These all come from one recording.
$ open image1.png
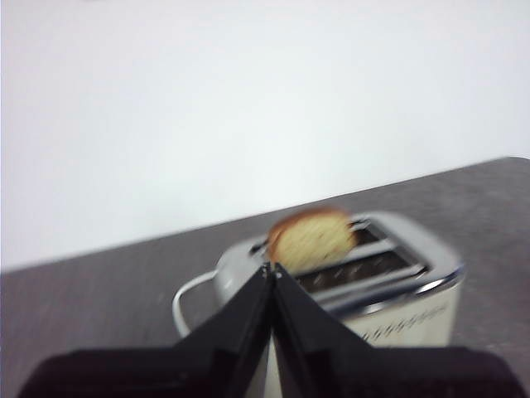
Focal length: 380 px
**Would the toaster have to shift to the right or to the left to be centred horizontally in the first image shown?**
left

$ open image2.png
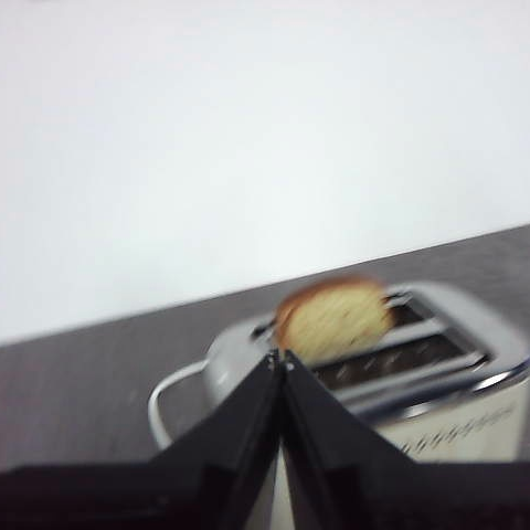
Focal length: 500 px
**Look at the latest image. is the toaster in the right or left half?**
right

